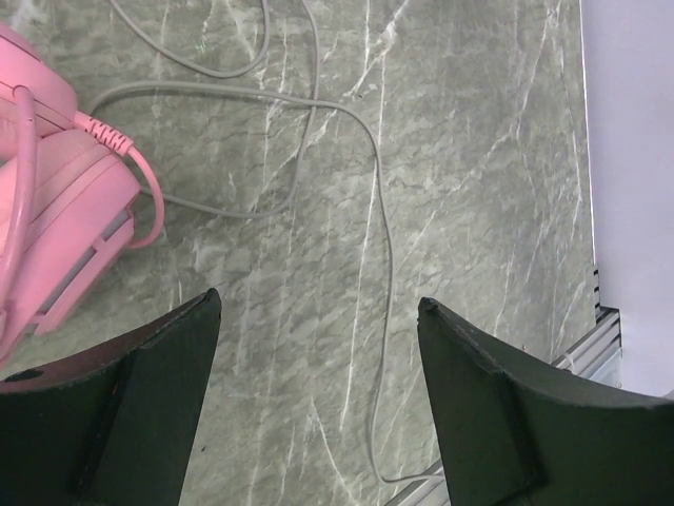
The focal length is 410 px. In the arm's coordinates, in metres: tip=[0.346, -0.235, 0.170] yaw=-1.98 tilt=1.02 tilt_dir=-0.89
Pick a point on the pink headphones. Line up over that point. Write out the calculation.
Pink headphones: at (68, 190)
Going straight down, the gripper lands at: (187, 276)
Offset right in the picture: about -0.073 m
Offset up in the picture: about 0.040 m
Picture right, in the arm's axes = (cos(yaw), sin(yaw)) = (cos(-1.98), sin(-1.98)) = (-0.398, -0.917)
Picture up, in the arm's axes = (-sin(yaw), cos(yaw)) = (0.917, -0.398)
Move = offset right * picture right + offset up * picture up = -0.073 * (-0.398, -0.917) + 0.040 * (0.917, -0.398) = (0.066, 0.051) m
Goal = tip + move = (0.346, -0.235) + (0.066, 0.051) = (0.412, -0.184) m
Distance to move = sqrt(0.066^2 + 0.051^2) = 0.083 m
Lined up to begin with (within 0.02 m)? 0.083 >= 0.02, so no
